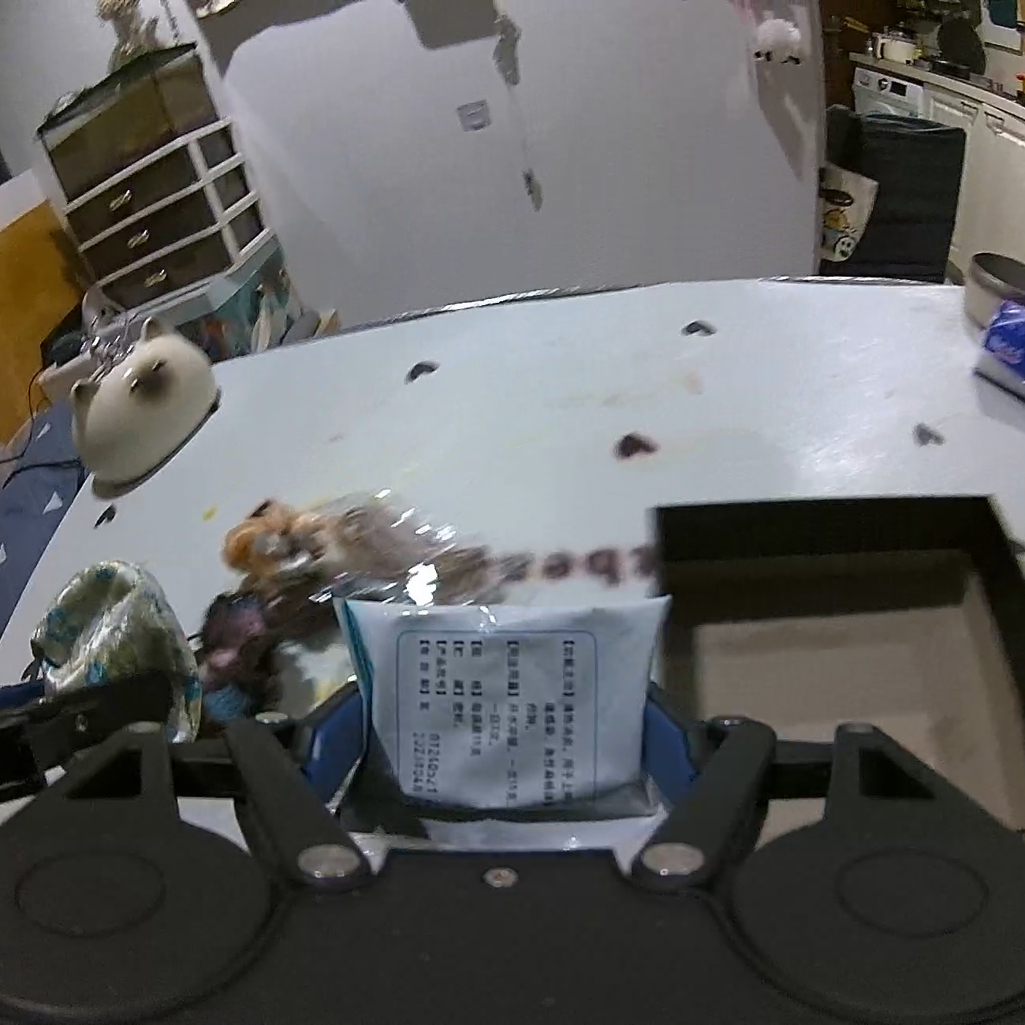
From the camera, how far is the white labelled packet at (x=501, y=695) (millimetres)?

125 mm

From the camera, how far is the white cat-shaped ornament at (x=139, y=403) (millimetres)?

486 mm

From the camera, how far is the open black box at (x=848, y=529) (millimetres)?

264 mm

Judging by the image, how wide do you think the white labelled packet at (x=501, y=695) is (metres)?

0.062 m

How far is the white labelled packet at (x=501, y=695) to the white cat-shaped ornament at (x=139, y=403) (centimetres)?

53.9 cm

